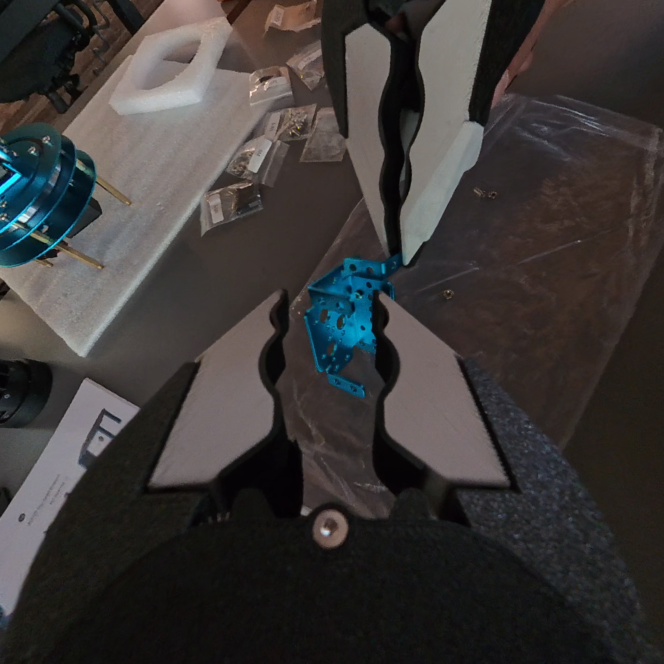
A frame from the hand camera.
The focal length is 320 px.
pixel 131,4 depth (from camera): 42.2 inches.
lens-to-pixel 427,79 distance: 4.8 inches.
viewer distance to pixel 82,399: 10.0 inches.
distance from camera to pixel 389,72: 5.1 inches.
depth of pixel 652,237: 6.7 inches.
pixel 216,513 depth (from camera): 2.6 inches.
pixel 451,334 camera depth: 7.3 inches.
